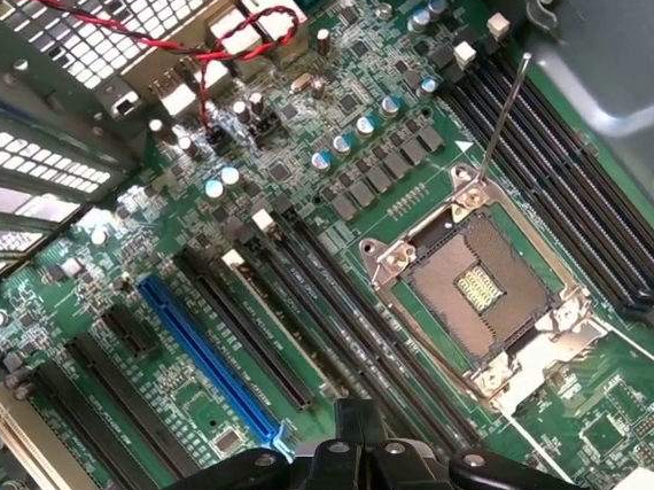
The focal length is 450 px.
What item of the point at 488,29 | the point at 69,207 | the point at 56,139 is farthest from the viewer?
the point at 488,29

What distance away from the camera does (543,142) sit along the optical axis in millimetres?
211

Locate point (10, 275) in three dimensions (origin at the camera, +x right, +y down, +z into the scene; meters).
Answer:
(-0.146, 0.014, 0.206)

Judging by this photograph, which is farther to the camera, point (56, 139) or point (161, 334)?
point (161, 334)

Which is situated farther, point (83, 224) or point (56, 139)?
point (83, 224)

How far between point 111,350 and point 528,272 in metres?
0.20

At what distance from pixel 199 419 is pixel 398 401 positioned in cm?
9.3

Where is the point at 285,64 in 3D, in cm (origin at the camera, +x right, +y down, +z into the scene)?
(-2.0, -8.5, 21.1)

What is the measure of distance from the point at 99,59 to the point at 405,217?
14.1cm

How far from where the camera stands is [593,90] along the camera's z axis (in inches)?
8.12

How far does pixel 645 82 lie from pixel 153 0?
0.19m

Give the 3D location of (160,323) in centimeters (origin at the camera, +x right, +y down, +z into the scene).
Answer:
(-7.7, 3.6, 20.8)

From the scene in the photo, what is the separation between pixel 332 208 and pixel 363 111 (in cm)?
4.8

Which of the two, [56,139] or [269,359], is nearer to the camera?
[56,139]

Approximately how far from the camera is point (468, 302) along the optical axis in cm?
21.1

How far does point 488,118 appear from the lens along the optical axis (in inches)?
8.40

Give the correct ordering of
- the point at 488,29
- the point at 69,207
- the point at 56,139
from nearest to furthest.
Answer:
the point at 56,139 → the point at 69,207 → the point at 488,29

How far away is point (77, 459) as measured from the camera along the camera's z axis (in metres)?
0.20

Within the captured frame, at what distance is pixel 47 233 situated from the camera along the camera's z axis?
0.659 ft

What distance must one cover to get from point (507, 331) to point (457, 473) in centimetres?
12.7

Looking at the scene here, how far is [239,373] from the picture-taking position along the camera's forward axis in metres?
0.21

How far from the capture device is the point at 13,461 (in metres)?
0.20

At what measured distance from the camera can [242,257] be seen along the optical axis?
20.6cm
